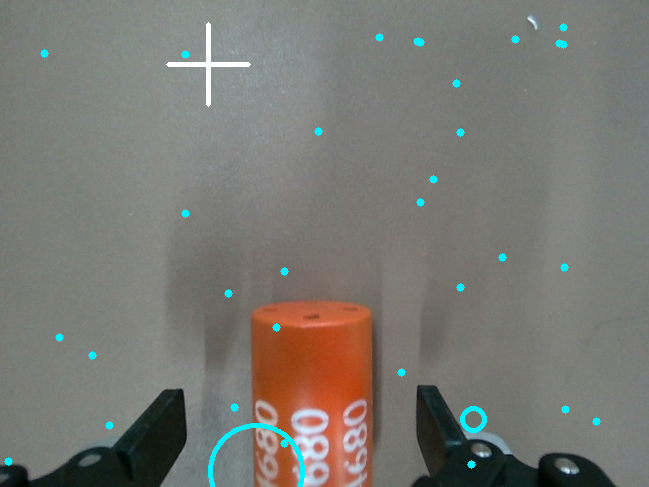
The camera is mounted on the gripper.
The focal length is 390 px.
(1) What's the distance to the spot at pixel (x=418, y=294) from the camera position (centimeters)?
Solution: 17 cm
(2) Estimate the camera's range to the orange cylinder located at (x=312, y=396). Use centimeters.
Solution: 13 cm
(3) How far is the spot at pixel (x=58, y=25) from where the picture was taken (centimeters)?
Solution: 16 cm
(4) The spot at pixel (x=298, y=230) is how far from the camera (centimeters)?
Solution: 17 cm
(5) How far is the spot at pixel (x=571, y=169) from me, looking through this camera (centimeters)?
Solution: 17 cm
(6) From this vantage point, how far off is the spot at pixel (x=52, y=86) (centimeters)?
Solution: 16 cm
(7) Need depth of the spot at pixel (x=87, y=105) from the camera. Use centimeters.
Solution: 16 cm
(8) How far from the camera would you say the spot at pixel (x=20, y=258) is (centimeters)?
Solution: 16 cm
